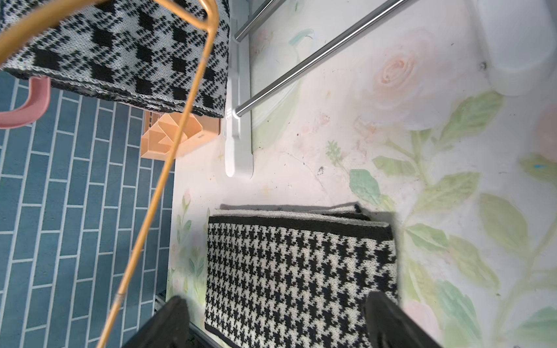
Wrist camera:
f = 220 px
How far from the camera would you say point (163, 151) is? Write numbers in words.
Sixty-five centimetres.

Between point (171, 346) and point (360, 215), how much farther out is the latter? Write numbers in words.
Nineteen centimetres.

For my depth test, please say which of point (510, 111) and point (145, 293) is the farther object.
Point (145, 293).

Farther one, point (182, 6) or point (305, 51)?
Point (305, 51).

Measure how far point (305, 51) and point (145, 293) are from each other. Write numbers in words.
Seventy-nine centimetres.

